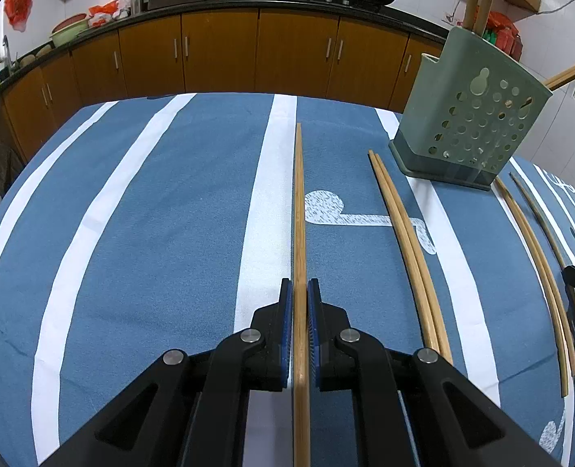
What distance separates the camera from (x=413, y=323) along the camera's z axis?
4.90 inches

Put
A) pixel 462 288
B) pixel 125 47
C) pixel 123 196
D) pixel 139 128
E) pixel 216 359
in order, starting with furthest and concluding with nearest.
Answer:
pixel 125 47 → pixel 139 128 → pixel 123 196 → pixel 462 288 → pixel 216 359

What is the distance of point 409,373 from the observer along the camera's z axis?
6.2 cm

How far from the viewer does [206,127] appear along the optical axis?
22.5 cm

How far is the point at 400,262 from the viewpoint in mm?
151

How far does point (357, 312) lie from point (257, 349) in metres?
0.073

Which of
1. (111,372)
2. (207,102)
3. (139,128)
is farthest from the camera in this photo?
(207,102)

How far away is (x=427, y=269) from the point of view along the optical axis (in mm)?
142

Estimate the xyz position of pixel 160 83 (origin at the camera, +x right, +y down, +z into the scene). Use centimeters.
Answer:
(-69.7, -79.9, 104.8)

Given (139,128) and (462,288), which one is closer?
(462,288)

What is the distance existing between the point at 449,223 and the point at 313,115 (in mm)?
180

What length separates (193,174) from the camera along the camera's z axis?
183mm

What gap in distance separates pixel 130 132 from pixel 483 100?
13.31 inches

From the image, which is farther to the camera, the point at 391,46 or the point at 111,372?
the point at 391,46

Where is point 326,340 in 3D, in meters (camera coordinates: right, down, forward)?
(0.012, 0.035, 0.076)

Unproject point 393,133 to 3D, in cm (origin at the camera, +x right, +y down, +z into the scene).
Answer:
(12.1, -11.4, 25.4)

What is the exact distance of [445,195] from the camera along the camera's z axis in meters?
0.199

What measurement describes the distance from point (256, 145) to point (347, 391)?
0.197 meters

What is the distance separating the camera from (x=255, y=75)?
3.583 ft

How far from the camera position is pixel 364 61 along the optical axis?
3.362ft

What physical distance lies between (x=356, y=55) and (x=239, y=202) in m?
1.264

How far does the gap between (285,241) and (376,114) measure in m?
0.232

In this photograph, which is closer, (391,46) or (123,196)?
(123,196)
